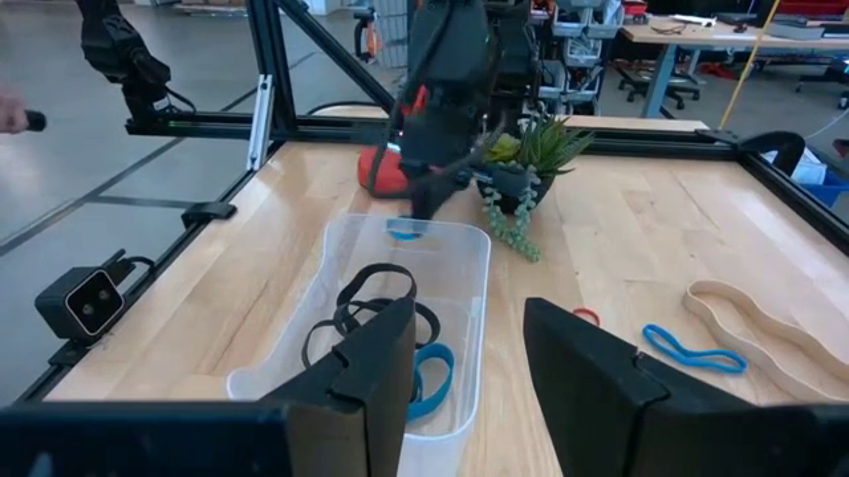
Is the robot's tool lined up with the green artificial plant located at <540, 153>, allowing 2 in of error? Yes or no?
no

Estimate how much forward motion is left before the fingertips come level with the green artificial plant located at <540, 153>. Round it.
approx. 39 cm

